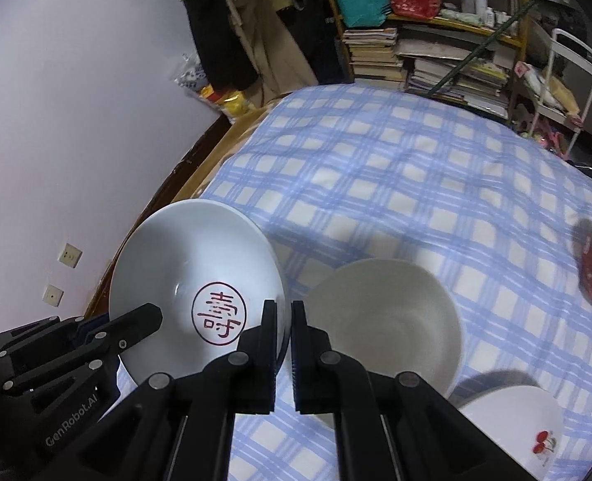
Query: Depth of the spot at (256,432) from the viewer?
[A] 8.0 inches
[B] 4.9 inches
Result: A
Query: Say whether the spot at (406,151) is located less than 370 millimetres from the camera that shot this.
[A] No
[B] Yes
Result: B
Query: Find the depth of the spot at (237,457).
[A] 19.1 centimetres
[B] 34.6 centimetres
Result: A
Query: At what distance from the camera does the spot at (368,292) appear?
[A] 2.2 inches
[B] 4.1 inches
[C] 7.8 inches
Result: C
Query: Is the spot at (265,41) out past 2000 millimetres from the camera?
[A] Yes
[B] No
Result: B
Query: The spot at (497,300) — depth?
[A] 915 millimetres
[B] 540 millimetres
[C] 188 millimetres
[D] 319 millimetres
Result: C
